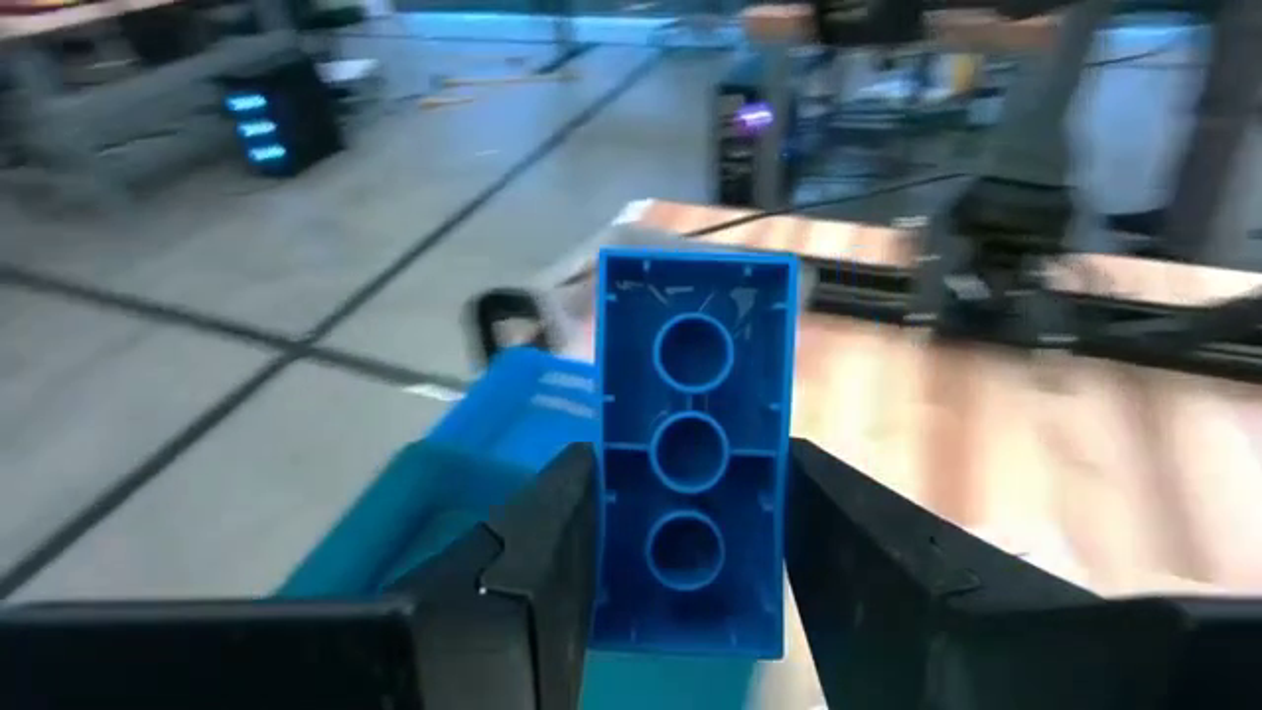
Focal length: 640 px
- Edge to edge, how wide is the blue brick, in cm? Write numbers in words.
- Three centimetres.
- Estimate the physical length of the blue brick from the picture. (in cm) Write numbers in words.
- Six centimetres.
- Compute the depth of the blue brick in camera coordinates. (in cm) Write numbers in words.
- Ten centimetres.
